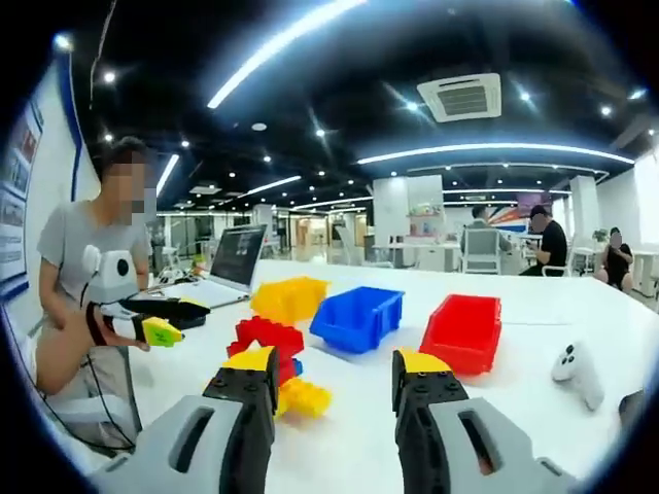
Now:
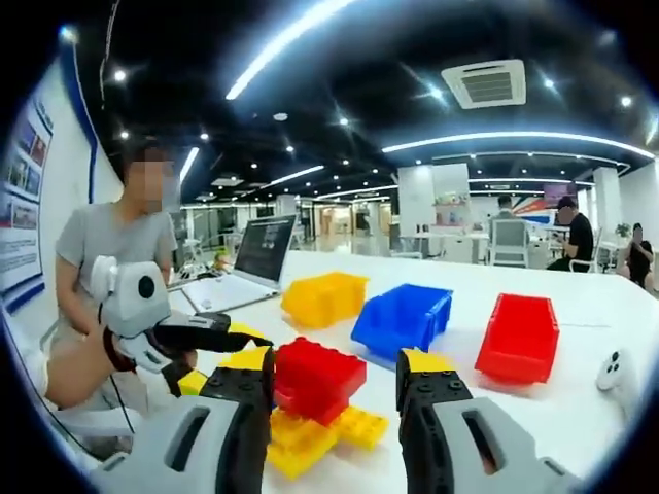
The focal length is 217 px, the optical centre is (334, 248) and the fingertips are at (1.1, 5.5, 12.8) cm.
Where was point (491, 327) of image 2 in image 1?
[436, 323]
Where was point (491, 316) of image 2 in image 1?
[437, 313]
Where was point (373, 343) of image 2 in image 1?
[330, 336]
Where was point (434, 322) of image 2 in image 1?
[382, 318]
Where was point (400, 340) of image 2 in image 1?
[354, 333]
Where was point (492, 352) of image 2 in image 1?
[435, 344]
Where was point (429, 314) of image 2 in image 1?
[376, 310]
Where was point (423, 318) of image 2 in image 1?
[370, 313]
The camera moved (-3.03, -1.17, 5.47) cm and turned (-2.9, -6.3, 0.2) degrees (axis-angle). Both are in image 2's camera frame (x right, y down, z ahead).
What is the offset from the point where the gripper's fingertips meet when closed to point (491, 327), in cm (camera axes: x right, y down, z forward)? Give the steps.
In image 1: (436, 323)
Lens distortion: too large to triangulate
Depth ≈ 21.8 cm
Right of the camera ≈ 20.9 cm
Down from the camera ≈ 10.5 cm
From the fingertips = (right, down, depth) - fingertips = (20.9, 10.5, 21.8) - (1.1, 5.5, 12.8) = (19.8, 5.0, 9.0) cm
Is that point where the fingertips would close? no
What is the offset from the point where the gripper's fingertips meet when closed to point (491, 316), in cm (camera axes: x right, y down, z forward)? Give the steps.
In image 1: (437, 313)
Lens distortion: too large to triangulate
Depth ≈ 23.7 cm
Right of the camera ≈ 22.3 cm
Down from the camera ≈ 9.6 cm
From the fingertips = (right, down, depth) - fingertips = (22.3, 9.6, 23.7) - (1.1, 5.5, 12.8) = (21.2, 4.1, 10.9) cm
Is that point where the fingertips would close? no
